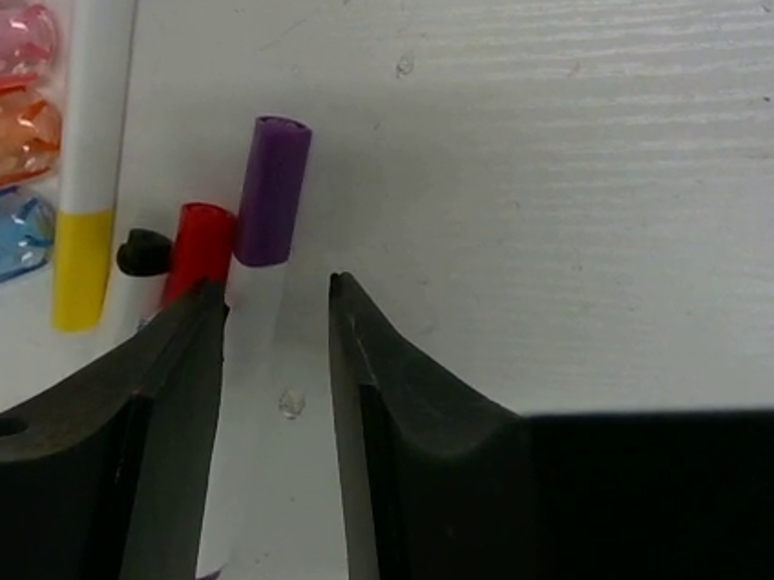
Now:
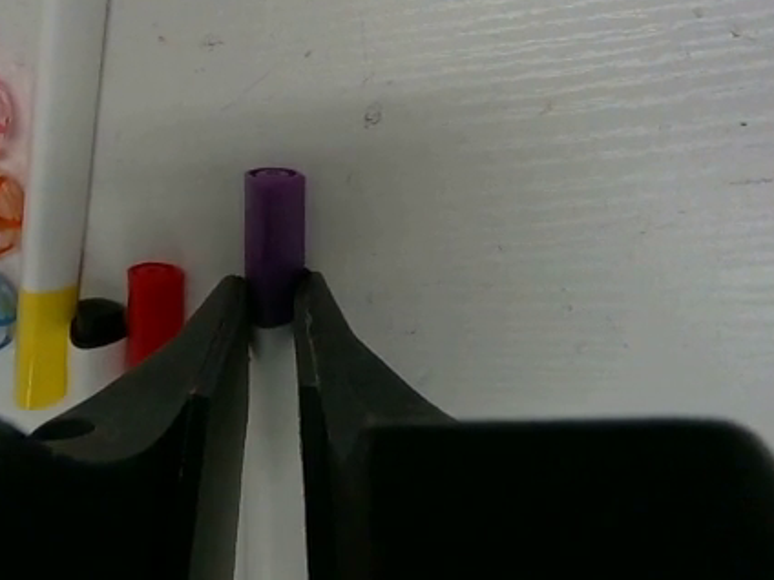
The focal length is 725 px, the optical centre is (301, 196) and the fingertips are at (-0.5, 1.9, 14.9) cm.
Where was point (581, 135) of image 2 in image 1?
[606, 99]
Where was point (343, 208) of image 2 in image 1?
[368, 153]
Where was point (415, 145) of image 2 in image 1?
[443, 97]
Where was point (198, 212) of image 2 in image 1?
[233, 146]
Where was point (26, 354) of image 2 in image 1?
[62, 277]
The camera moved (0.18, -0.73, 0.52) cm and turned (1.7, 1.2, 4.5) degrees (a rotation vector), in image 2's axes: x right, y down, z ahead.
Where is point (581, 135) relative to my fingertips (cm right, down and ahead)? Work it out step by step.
In image 1: (606, 99)
Lens distortion: small
Without the rotation = (606, 99) rotated by (-1.7, -1.2, -4.5) degrees = (580, 99)
Shift in y = 99 - 135 = -36 px
Pixels from centre = 99 - 196 = -97 px
Depth = (focal length · move down - pixels from centre · move ahead) / shift = (725 · (-0.73) - (-97) · 0.52) / (-36) = (-529.25 - (-50.44)) / (-36) = -478.81 / (-36) = 13.3 cm
Right of the camera = (x - centre x) · depth / focal length = (581 - 301) · 13.3 / 725 = 5.1 cm
Down from the camera = (y - centre y) · depth / focal length = (135 - 196) · 13.3 / 725 = -1.1 cm
Offset = (right, down, depth) - fingertips = (5.1, -1.1, 13.3) - (-0.5, 1.9, 14.9) = (5.6, -3.0, -1.6) cm
If I closed now, would that point be between the fingertips? no
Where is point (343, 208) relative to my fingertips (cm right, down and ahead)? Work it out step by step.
In image 1: (368, 153)
Lens distortion: small
Without the rotation = (368, 153) rotated by (-1.7, -1.2, -4.5) degrees = (350, 170)
Shift in y = 170 - 208 = -38 px
Pixels from centre = 170 - 196 = -26 px
Depth = (focal length · move down - pixels from centre · move ahead) / shift = (725 · (-0.73) - (-26) · 0.52) / (-38) = (-529.25 - (-13.52)) / (-38) = -515.73 / (-38) = 13.6 cm
Right of the camera = (x - centre x) · depth / focal length = (343 - 301) · 13.6 / 725 = 0.8 cm
Down from the camera = (y - centre y) · depth / focal length = (208 - 196) · 13.6 / 725 = 0.2 cm
Offset = (right, down, depth) - fingertips = (0.8, 0.2, 13.6) - (-0.5, 1.9, 14.9) = (1.3, -1.7, -1.3) cm
If I closed now, would that point be between the fingertips? no
